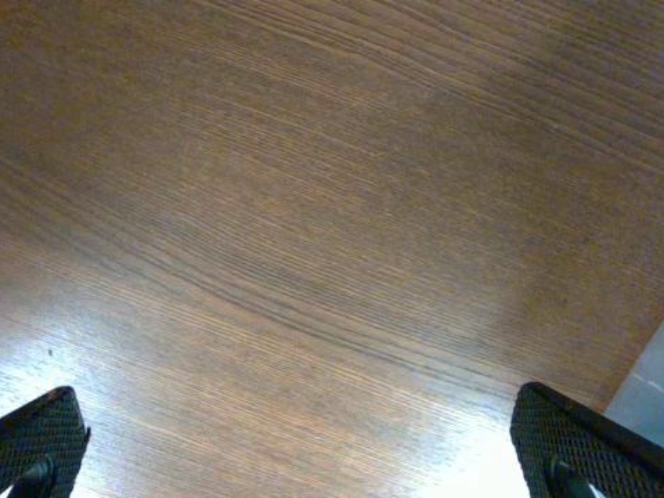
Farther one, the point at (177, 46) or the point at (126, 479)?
point at (126, 479)

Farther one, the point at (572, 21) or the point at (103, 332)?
point at (103, 332)

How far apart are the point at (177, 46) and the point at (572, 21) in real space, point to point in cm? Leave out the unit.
21.2

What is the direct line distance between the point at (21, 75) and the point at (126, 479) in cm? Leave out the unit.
27.6

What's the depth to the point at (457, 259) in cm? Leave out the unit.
27.1

